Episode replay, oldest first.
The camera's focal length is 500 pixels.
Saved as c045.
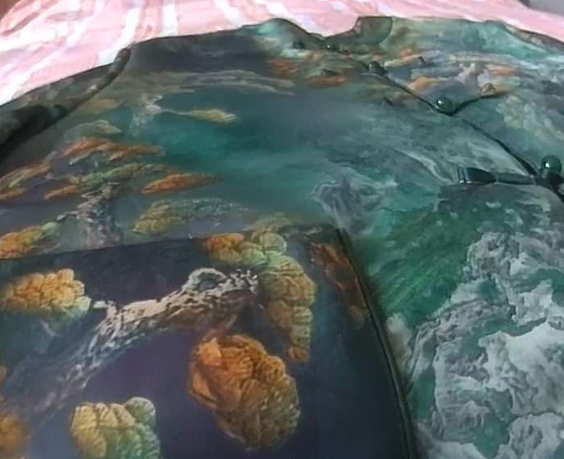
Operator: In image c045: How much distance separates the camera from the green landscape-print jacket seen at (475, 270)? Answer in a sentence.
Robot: It's roughly 5.2 inches from the lens.
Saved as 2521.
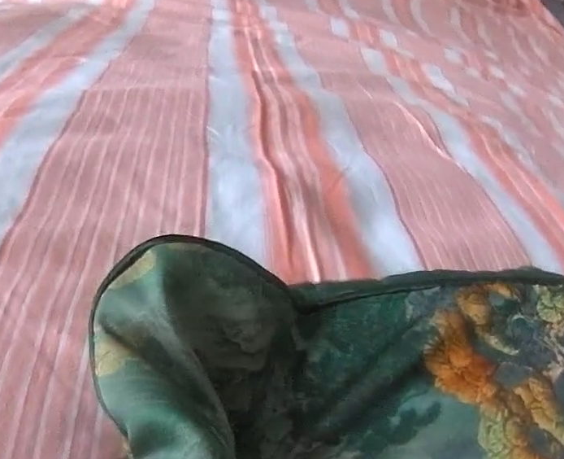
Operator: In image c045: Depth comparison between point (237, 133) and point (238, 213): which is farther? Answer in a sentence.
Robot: Point (237, 133), it's more distant.
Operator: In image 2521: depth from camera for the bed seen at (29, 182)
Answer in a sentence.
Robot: I'd say 8.1 inches.
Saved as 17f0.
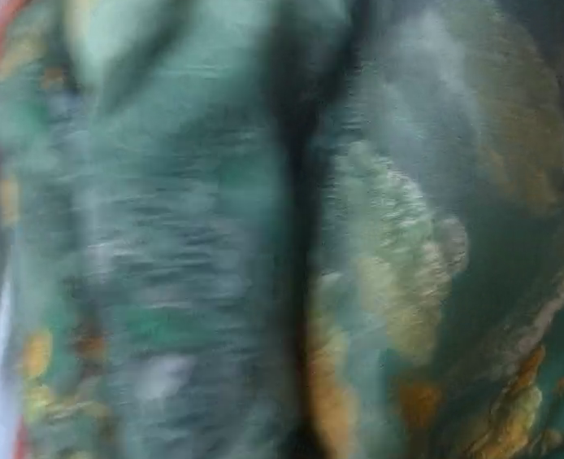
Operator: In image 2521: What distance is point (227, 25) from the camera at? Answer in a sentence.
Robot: I'd say 22.7 inches.
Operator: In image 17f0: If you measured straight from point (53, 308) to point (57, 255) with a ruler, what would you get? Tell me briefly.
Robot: Close to 0.4 inches.
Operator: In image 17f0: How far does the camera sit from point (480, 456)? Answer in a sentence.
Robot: I'd estimate 3.8 inches.
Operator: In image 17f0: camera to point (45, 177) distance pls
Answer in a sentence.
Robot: Its depth is about 3.5 inches.
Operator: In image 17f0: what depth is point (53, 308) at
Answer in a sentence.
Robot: The depth is 3.2 inches.
